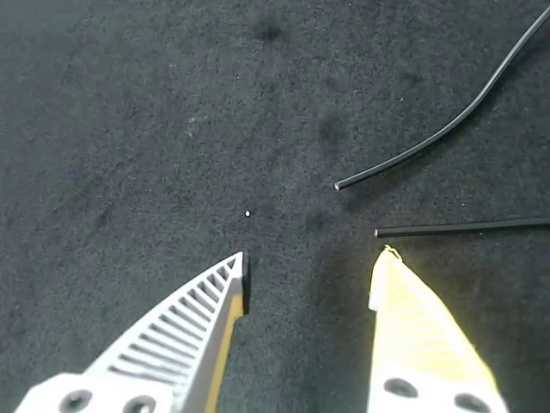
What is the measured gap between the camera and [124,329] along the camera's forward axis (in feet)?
0.55

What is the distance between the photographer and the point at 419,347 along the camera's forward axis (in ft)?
0.28

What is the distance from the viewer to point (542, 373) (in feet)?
0.42

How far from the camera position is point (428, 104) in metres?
0.16

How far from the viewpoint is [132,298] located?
0.17m

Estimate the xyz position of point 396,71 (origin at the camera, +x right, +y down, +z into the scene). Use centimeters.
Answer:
(5.7, -5.7, 17.1)

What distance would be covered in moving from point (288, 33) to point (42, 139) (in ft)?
0.46

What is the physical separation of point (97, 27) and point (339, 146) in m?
0.16

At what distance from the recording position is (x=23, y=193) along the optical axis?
20.2 centimetres

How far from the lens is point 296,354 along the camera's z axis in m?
0.15

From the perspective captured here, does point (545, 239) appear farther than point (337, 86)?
No

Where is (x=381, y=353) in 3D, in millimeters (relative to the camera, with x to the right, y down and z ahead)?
(25, 33, 85)

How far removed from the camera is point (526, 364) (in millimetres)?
130

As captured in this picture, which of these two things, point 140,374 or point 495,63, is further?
point 495,63

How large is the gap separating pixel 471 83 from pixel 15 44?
0.826ft

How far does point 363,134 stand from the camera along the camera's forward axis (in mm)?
167

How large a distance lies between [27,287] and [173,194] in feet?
0.27

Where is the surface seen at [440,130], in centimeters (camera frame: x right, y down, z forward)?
(7.0, -2.9, 15.7)

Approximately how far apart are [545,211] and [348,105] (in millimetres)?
85

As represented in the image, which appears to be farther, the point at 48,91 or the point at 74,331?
the point at 48,91

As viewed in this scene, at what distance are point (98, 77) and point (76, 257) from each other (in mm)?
98

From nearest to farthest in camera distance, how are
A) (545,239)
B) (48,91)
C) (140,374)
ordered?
(140,374) → (545,239) → (48,91)

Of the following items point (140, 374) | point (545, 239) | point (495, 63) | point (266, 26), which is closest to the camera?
point (140, 374)
